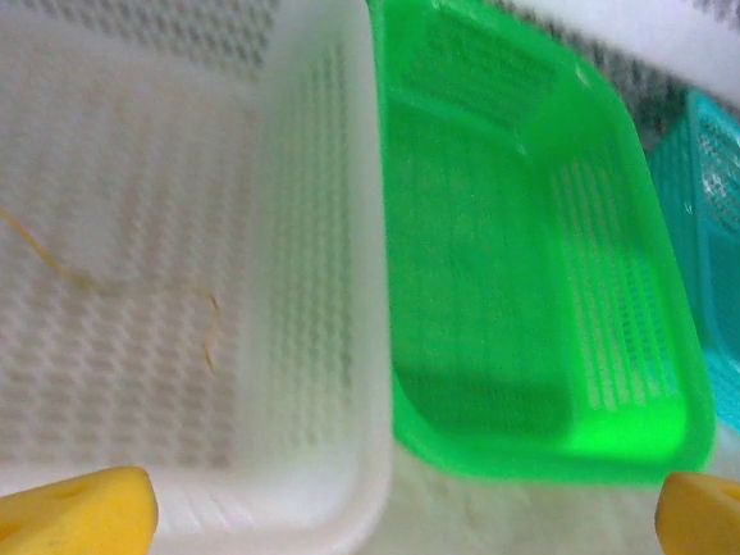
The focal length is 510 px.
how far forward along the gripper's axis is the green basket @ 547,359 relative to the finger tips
29.0 centimeters
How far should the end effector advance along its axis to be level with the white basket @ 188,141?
27.8 centimeters
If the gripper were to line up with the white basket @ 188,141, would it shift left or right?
left
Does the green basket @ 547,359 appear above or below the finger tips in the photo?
above
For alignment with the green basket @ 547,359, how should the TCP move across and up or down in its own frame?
right by 11.8 centimeters, then down by 14.7 centimeters
